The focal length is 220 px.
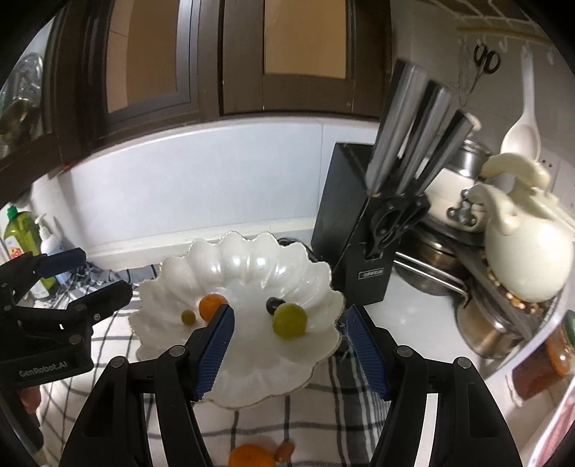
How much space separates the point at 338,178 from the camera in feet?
0.874

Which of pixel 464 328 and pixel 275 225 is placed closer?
pixel 464 328

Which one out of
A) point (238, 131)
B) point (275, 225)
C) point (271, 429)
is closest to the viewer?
point (271, 429)

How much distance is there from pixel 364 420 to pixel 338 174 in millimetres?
307

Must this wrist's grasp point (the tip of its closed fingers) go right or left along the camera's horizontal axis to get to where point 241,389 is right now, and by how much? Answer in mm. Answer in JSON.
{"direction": "left", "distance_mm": 57}

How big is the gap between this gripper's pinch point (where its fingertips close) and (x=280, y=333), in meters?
0.163

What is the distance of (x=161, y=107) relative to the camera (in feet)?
1.177

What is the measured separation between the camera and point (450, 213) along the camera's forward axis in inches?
10.69

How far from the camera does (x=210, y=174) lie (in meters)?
0.352

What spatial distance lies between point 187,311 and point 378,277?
28.7 cm

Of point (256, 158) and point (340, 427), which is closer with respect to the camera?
point (340, 427)

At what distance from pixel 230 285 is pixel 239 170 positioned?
19.7 cm

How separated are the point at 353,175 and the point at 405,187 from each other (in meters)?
0.058

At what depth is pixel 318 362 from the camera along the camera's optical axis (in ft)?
0.675

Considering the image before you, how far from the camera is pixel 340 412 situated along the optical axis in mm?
203

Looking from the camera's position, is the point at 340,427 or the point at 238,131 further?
the point at 238,131

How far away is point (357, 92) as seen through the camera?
1.197 feet

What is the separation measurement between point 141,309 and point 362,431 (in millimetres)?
323

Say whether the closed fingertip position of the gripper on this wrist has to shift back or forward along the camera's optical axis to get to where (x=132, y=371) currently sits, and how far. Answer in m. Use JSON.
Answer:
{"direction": "back", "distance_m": 0.069}

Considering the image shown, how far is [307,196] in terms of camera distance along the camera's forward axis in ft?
1.375

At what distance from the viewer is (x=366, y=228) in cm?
24.6

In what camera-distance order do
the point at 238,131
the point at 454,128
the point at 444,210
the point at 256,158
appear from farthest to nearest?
the point at 256,158 > the point at 238,131 > the point at 444,210 > the point at 454,128

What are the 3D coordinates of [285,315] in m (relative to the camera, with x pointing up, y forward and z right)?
(-0.086, 0.269, -0.006)

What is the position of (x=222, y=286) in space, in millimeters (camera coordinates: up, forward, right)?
(-66, 358, -116)

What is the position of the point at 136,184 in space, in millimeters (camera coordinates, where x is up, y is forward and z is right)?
(115, 320, -281)

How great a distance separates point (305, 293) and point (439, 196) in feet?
0.850

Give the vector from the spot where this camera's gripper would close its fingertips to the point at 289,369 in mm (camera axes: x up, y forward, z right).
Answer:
(-108, 105, -3)
